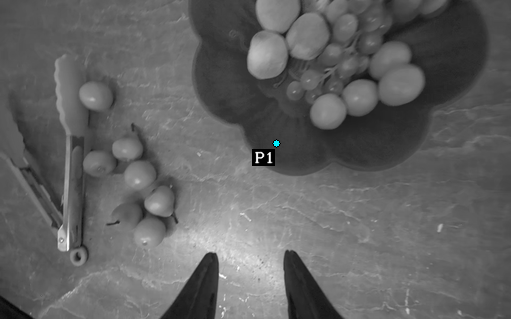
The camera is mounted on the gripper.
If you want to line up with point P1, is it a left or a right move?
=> Right.
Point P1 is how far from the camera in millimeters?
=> Approx. 176 millimetres.
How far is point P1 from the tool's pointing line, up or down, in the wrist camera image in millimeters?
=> 22 millimetres up.
